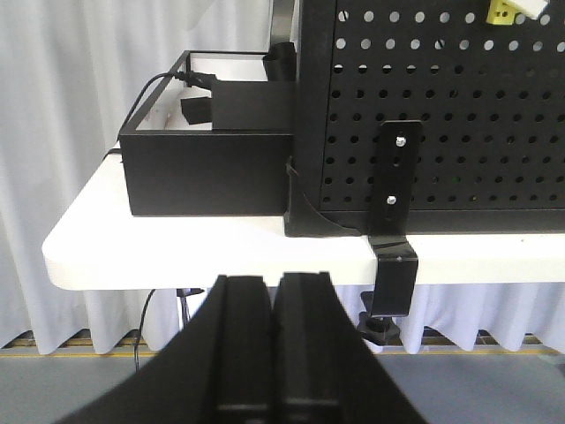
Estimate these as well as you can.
From the black bracket at (x=395, y=203) to the black box at (x=207, y=172) it is 15 cm.
Seen from the camera, the black perforated panel at (x=459, y=124) lies at a depth of 31 cm.
The range from the camera to the black bracket at (x=395, y=203) is 33 cm.
From the camera, the black box at (x=207, y=172) is more distant than the point at (x=303, y=336) by 27 cm.
Seen from the camera, the white table at (x=160, y=248) lies at a depth of 33 cm.
